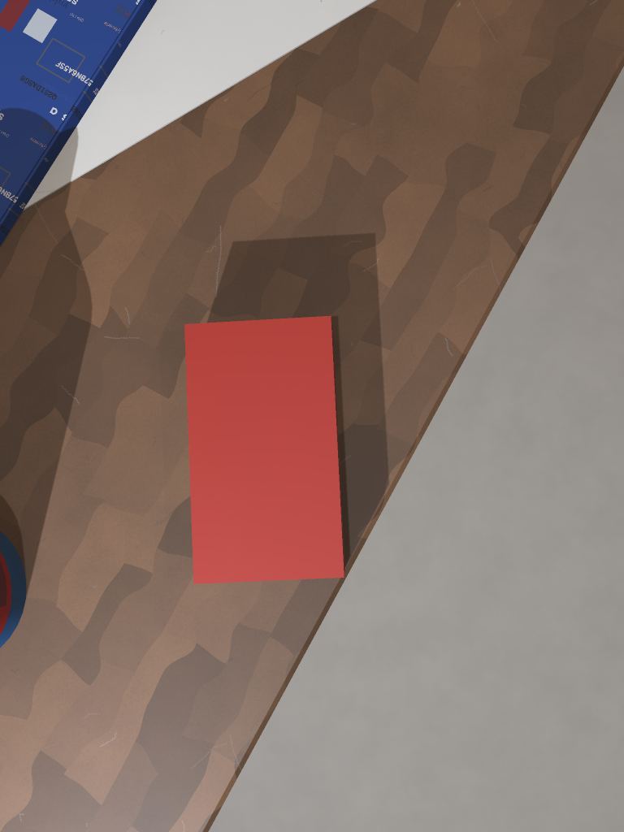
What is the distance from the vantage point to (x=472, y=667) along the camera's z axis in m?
1.22

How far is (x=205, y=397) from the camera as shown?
1.002ft

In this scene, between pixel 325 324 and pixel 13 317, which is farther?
pixel 13 317

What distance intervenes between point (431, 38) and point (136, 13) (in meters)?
0.12

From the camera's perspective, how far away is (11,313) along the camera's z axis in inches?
13.64

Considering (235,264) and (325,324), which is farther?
(235,264)

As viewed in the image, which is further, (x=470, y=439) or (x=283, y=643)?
(x=470, y=439)

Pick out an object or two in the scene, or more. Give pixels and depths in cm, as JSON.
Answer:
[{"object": "block", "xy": [264, 451], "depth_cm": 30.3}]

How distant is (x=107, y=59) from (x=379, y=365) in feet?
0.54

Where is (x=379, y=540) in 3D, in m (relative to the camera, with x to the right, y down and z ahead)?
(0.097, 0.180, 1.244)

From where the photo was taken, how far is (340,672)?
1.23 meters

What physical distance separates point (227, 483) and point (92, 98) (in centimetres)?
17.0

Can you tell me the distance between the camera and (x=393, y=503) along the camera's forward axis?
124.7 cm

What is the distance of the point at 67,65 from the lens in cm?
34.3

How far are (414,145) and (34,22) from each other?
0.16 meters

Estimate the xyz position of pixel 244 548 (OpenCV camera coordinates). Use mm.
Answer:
(-24, 46, 300)

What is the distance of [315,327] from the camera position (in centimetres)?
30.6

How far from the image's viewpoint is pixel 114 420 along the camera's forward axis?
0.34m
